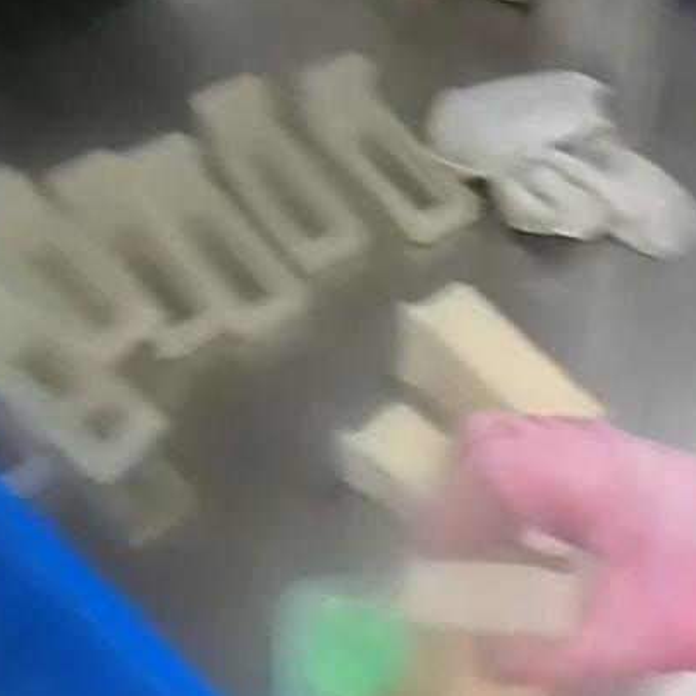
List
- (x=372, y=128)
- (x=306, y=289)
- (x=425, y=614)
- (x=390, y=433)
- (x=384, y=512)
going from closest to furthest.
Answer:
(x=425, y=614) → (x=390, y=433) → (x=384, y=512) → (x=306, y=289) → (x=372, y=128)

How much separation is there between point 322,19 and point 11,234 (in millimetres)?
414

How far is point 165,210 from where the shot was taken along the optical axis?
74.3cm

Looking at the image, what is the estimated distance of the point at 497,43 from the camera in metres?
0.93

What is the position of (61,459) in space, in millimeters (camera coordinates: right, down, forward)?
(-172, 67, 621)

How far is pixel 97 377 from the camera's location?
65.6 cm

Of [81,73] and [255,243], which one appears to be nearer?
[255,243]

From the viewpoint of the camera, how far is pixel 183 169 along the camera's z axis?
74.5cm

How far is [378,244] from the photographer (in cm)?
73.1

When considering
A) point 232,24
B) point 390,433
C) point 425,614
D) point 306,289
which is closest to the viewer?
point 425,614

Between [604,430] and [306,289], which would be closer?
[604,430]

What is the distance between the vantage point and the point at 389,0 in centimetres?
95.6

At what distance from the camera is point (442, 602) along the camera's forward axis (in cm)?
30.1

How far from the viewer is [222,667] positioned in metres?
0.50

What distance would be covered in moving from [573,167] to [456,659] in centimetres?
46.9

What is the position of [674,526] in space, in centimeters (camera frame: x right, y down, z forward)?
(9.9, 5.4, 30.8)

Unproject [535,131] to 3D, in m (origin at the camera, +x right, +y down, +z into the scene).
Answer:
(0.130, -0.150, 0.711)

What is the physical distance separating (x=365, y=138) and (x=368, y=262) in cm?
12.0

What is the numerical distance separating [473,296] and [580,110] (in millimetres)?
194

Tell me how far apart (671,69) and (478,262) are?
14.97 inches

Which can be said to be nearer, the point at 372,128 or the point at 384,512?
the point at 384,512

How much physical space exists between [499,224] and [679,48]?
0.36m

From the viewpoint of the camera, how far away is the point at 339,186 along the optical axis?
76.4 cm
